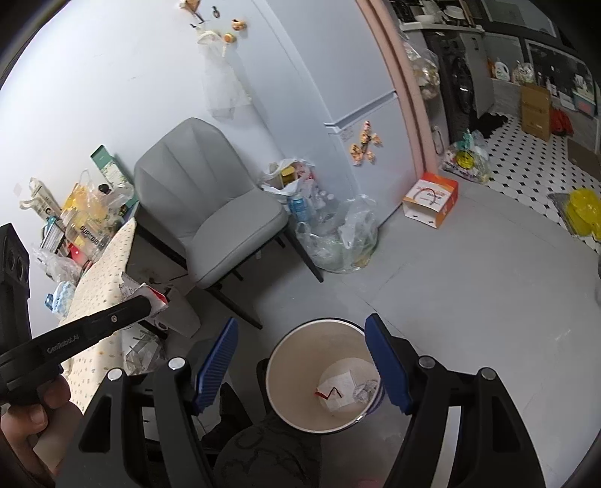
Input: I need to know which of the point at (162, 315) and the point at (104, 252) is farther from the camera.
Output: The point at (162, 315)
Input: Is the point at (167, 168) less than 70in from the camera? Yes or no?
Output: Yes
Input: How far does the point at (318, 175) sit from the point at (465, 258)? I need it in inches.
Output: 31.4in
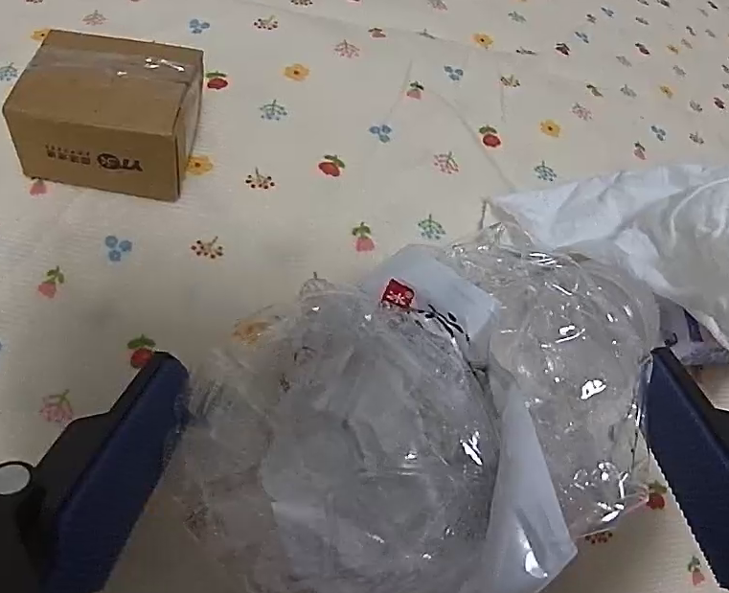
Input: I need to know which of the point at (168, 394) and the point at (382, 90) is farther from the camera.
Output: The point at (382, 90)
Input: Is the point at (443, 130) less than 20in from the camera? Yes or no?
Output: Yes
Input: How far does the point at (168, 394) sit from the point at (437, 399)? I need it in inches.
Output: 2.0in
